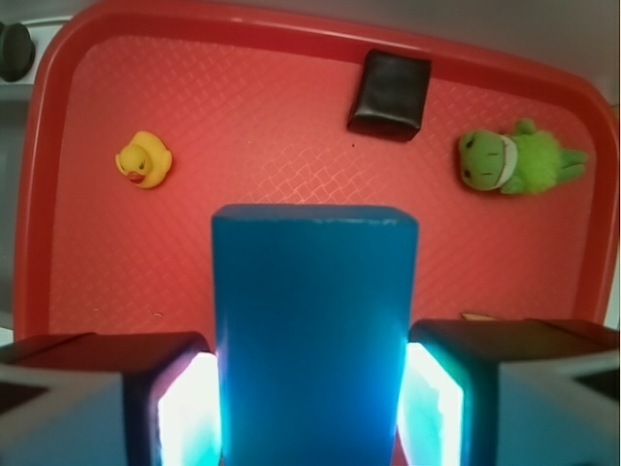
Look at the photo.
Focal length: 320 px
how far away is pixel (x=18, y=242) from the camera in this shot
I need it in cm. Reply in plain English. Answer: In camera coordinates, pixel (x=18, y=242) has a depth of 20.3 cm.
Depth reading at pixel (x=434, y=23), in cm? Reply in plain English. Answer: From the lens, pixel (x=434, y=23) is about 18.7 cm away.
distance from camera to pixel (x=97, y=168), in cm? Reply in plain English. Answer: The z-distance from the camera to pixel (x=97, y=168) is 21.2 cm.
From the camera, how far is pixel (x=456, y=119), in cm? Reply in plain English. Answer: Looking through the camera, pixel (x=456, y=119) is about 21.4 cm away.
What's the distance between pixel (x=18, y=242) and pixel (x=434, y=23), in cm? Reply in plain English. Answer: Measured in 3D, the distance from pixel (x=18, y=242) to pixel (x=434, y=23) is 30.6 cm.
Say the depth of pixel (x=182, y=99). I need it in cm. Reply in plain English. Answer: The depth at pixel (x=182, y=99) is 21.0 cm.
